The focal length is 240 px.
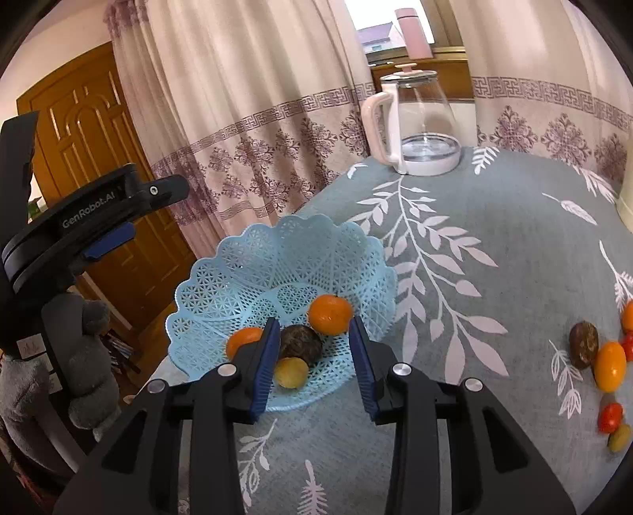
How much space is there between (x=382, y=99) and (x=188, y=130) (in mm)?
1027

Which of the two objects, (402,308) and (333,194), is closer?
(402,308)

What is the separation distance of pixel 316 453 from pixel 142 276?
1804mm

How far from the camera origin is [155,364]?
119.0cm

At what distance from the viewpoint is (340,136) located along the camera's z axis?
2.047ft

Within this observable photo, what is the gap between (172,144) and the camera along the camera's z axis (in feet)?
3.612

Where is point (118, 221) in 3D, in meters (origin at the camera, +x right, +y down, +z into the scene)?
(-0.091, -0.019, 0.085)

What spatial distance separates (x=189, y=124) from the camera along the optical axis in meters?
0.929

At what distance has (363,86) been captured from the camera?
51.7 cm

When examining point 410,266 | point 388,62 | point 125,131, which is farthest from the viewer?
point 125,131

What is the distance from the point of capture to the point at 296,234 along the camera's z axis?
0.285 meters

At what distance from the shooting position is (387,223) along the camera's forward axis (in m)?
0.316

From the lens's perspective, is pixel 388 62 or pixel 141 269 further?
pixel 141 269

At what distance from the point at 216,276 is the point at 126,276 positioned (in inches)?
64.08

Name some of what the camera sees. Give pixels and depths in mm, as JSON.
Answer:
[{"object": "small yellowish fruit", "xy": [292, 372], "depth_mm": 167}, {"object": "blue basket", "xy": [253, 258], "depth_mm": 288}, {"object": "dark brown fruit", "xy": [302, 343], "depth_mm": 191}]

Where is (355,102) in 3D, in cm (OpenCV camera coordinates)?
(11.3, -43.8, 56.1)

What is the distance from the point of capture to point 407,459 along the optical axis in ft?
0.131

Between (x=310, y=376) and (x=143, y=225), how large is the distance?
1.719m
